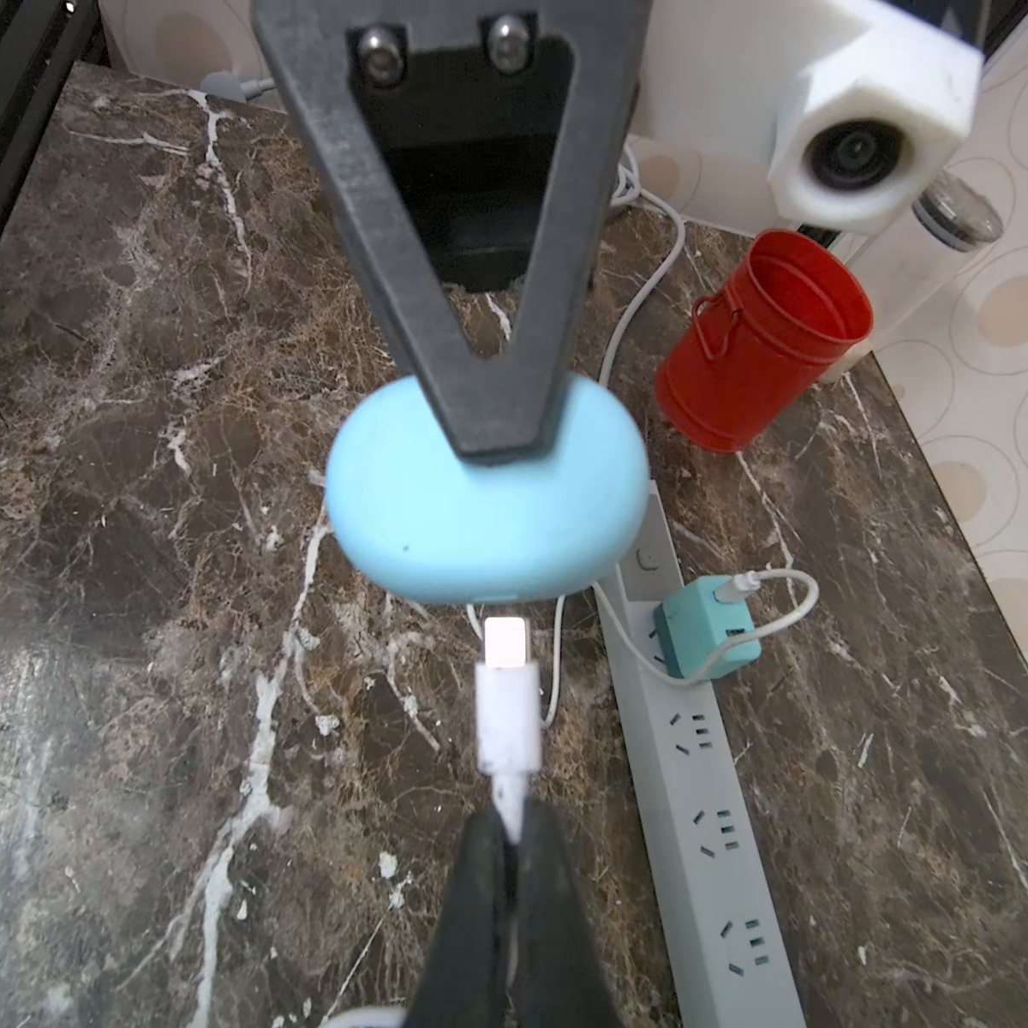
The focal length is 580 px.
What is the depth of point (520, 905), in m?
0.072
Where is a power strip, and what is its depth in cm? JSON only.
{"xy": [726, 947], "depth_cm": 25.0}
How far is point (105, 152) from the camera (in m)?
0.383
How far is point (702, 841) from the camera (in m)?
0.268
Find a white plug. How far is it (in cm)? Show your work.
Position in the image: (504, 676)
Endpoints: (476, 731), (540, 729)
Apparent size = sqrt((540 - 476)^2 + (731 - 729)^2) = 64 px
Real size: about 1.0 cm
Depth = focal length * real size / apparent size = 580 * 1.0 / 64 = 9.1 cm
